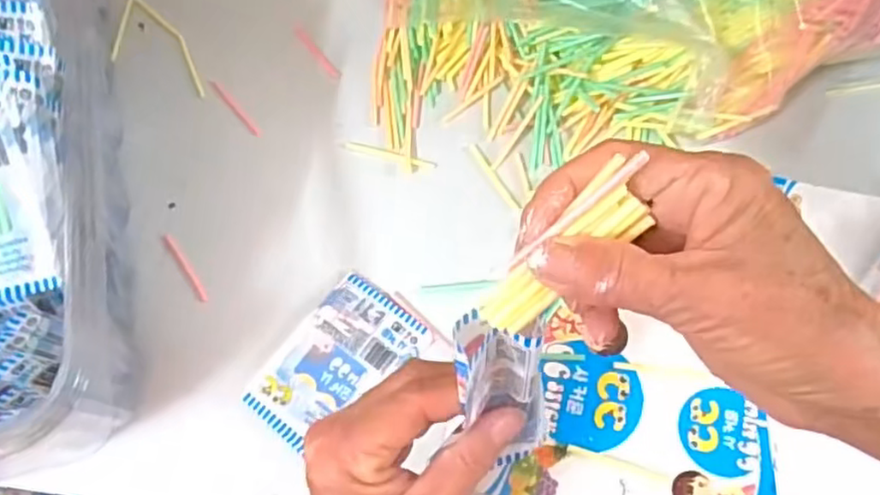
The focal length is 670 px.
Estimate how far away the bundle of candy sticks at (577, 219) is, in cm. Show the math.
Endpoints: (649, 156), (484, 322)
Real span ≈ 8.0 cm
Span in pixels = √((649 − 484)² + (322 − 156)²) = 234 px
Depth = focal length × real span ÷ span in pixels = 670 × 8.0 ÷ 234 = 22.9 cm
